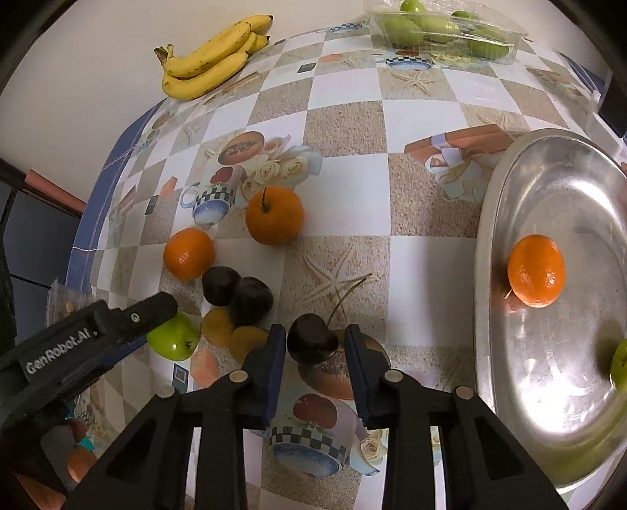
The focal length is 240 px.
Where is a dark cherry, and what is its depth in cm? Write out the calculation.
Location: (311, 345)
Edges: (293, 321), (325, 360)
Apparent size = sqrt((325 - 293)**2 + (360 - 321)**2) = 50 px
True size ~ 2.6 cm
Distance = focal length * true size / apparent size = 240 * 2.6 / 50 = 12.5 cm
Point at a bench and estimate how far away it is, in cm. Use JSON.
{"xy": [345, 130], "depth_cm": 16.3}
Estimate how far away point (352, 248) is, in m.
0.14
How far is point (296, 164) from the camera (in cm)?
16.9
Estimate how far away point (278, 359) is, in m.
0.09
